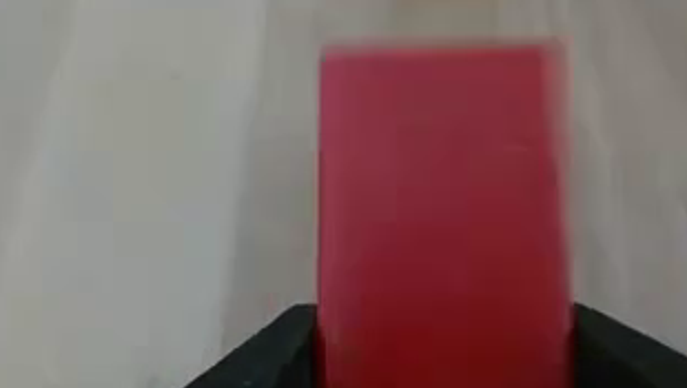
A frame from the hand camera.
Input: Need to know how much deeper pixel 32,287 is than pixel 575,327.
[1] 1.2 cm
[2] 2.4 cm
[3] 9.9 cm
[4] 4.8 cm
Output: 2
Input: which is nearer, pixel 247,371 or pixel 595,276
[1] pixel 247,371
[2] pixel 595,276
Output: 1
Input: From the camera, how far is pixel 329,253?
[1] 4.2 cm
[2] 8.7 cm
[3] 2.0 cm
Output: 2
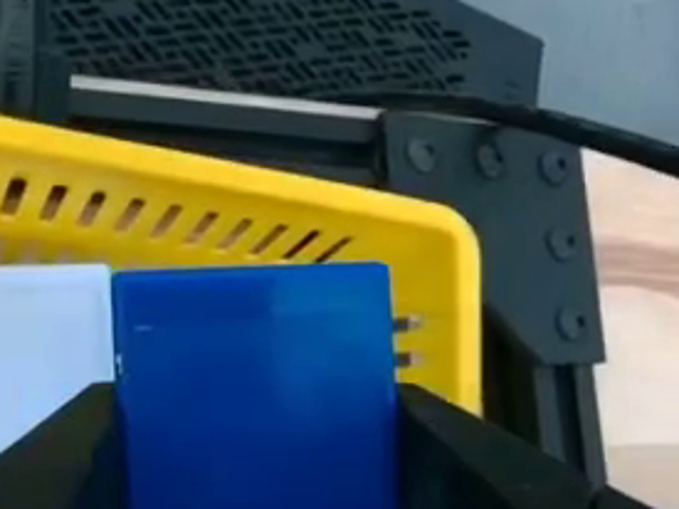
Input: which is nearer, pixel 309,295 or pixel 428,122
[1] pixel 309,295
[2] pixel 428,122
Output: 1
Input: From the camera, how far is pixel 62,445?
[1] 7.9 cm
[2] 12.3 cm
Output: 1
